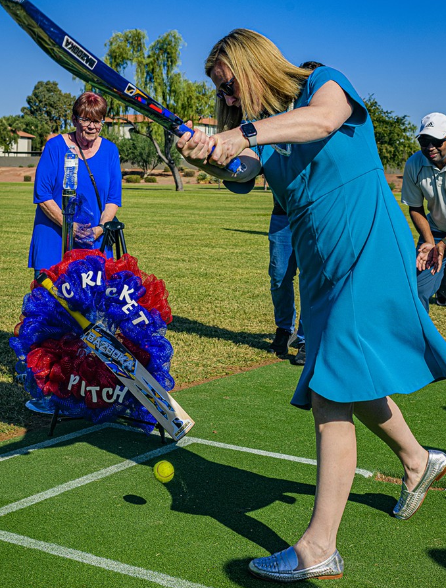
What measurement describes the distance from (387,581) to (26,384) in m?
3.04

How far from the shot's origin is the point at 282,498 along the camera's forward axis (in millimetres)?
4481

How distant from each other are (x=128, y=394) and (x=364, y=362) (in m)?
2.40

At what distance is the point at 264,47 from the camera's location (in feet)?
10.6

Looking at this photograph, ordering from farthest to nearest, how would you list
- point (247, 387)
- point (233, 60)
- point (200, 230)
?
point (200, 230) → point (247, 387) → point (233, 60)

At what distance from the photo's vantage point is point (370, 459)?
5258 millimetres

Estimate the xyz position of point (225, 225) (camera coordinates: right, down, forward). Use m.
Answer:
(0.08, -2.50, 28.11)

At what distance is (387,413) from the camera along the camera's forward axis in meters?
3.62

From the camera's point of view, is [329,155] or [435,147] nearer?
[329,155]

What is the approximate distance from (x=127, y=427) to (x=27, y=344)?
3.48 feet

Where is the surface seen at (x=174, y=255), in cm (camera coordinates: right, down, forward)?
(-112, -88, 1774)

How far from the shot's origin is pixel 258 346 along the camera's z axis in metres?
8.99

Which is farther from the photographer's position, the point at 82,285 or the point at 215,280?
the point at 215,280

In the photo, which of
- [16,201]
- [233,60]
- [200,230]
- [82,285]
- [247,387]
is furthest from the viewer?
[16,201]

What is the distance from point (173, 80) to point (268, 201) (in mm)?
18032

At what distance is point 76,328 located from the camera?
5347 millimetres

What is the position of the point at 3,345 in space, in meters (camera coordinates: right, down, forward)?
(-2.45, 0.57, 8.49)

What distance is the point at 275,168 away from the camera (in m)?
3.42

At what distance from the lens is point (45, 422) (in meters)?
6.04

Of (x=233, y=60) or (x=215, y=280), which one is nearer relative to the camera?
(x=233, y=60)

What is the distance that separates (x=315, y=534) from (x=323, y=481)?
0.27 metres

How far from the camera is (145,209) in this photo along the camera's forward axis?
121 feet

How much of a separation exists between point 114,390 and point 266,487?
1.30m
